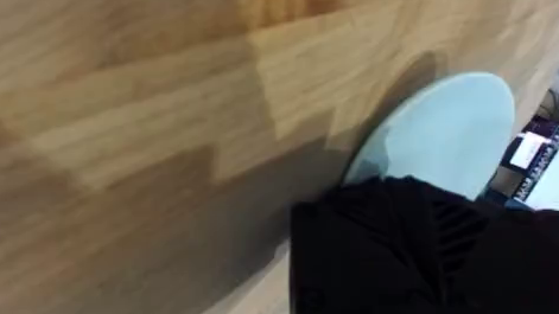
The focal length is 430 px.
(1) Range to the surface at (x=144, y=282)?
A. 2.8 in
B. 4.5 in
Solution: B. 4.5 in
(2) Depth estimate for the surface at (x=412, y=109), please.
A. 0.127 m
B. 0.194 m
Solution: B. 0.194 m
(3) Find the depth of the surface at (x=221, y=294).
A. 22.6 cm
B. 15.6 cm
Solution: B. 15.6 cm
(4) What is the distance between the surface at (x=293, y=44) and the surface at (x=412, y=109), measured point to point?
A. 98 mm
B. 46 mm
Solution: A. 98 mm
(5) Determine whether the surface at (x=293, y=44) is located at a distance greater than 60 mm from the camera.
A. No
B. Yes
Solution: B. Yes
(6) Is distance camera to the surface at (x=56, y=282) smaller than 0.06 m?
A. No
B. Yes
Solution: A. No
